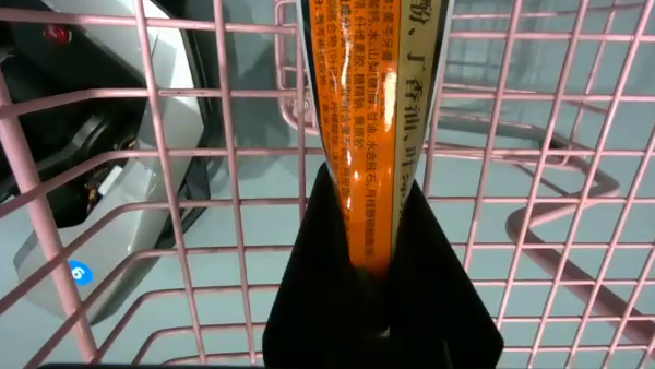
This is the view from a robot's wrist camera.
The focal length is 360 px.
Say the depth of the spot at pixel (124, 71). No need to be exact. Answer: Estimated at 48 cm.
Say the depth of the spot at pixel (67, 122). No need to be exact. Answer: Estimated at 53 cm.
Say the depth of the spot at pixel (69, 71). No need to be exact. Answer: Estimated at 48 cm.
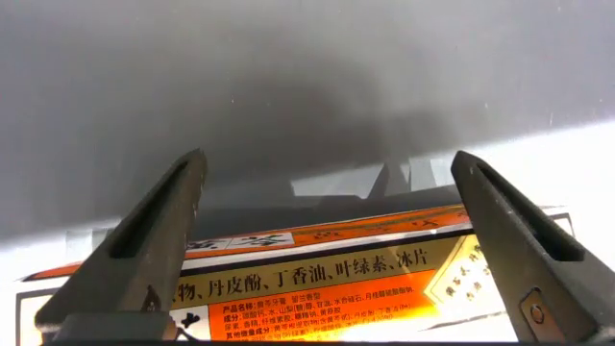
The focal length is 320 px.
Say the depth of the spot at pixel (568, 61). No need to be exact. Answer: Estimated at 16 cm.
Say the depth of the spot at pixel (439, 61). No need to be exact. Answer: Estimated at 16 cm.
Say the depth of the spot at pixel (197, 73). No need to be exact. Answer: Estimated at 16 cm.
